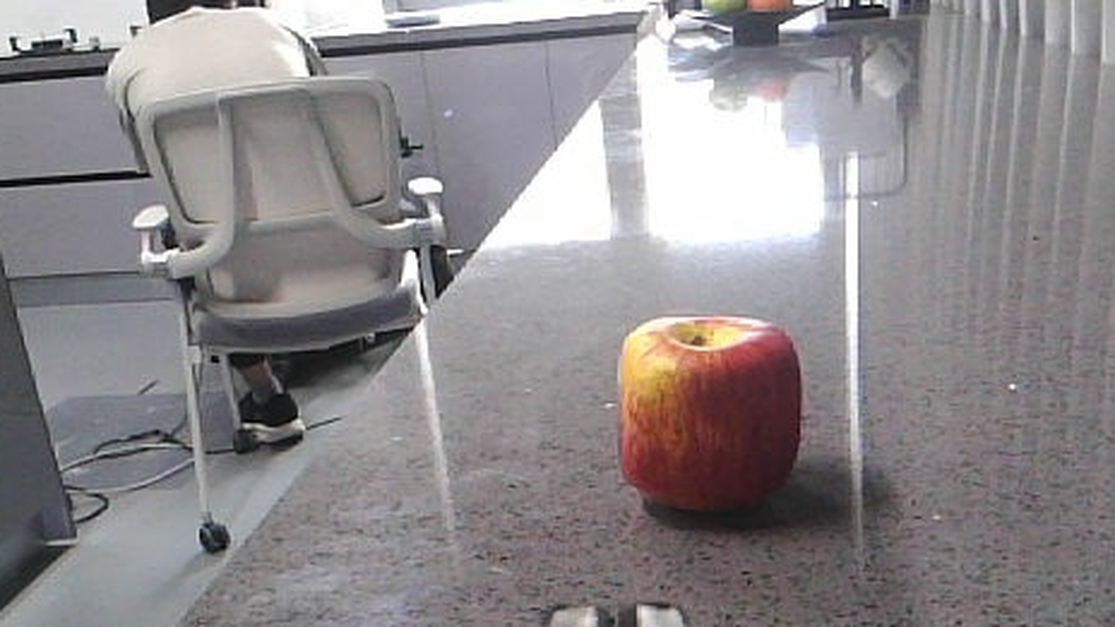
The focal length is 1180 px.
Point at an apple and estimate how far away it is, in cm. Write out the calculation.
Position in the image: (707, 416)
Opposite edges: (710, 318), (710, 512)
Span in pixels = 512 - 318 = 194 px
Real span ≈ 7.2 cm
Distance from the camera = focal length · real span / span in pixels = 1180 · 7.2 / 194 = 43.8 cm
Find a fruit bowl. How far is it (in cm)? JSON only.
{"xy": [750, 6], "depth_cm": 222.7}
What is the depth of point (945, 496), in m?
0.426
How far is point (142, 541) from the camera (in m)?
2.453
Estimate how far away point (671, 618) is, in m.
0.122
